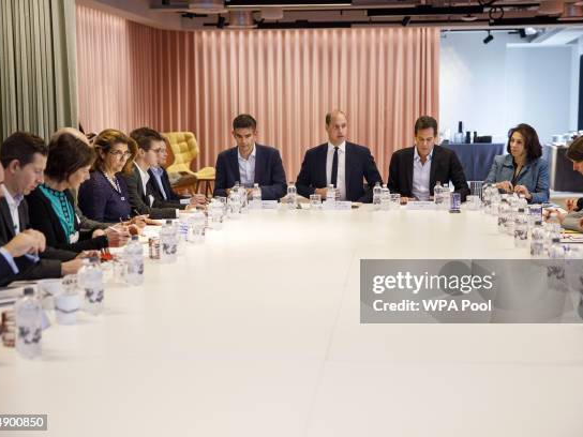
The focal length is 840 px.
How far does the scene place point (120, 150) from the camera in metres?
5.50

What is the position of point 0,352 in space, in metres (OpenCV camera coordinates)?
(-0.85, 0.39, 2.44)

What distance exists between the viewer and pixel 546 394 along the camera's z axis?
2.12 metres

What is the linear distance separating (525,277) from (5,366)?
7.23 ft

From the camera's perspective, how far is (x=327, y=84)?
1252 cm

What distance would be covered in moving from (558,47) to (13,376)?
17257 millimetres

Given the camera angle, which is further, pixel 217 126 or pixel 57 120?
pixel 217 126

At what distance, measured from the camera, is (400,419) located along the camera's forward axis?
1.98 meters

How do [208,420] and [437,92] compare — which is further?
[437,92]

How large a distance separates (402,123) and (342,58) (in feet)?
4.35

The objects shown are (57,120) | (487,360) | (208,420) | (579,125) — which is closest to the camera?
(208,420)

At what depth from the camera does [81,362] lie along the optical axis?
237 centimetres

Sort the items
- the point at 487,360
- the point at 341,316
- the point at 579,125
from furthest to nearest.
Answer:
1. the point at 579,125
2. the point at 341,316
3. the point at 487,360

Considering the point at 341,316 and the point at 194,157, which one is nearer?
the point at 341,316

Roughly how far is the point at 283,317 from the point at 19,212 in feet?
5.36

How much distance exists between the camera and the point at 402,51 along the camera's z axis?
40.6 feet

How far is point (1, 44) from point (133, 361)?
499cm

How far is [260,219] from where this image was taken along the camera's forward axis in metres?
5.75

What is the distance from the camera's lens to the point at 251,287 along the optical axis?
11.2 feet

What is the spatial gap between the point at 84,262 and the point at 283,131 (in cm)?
968

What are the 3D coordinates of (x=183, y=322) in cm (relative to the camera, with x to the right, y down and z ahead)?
(-36, 35, 282)

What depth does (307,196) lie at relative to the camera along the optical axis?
722cm

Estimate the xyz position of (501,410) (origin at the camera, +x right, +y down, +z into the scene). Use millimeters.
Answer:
(506, 465, 2016)
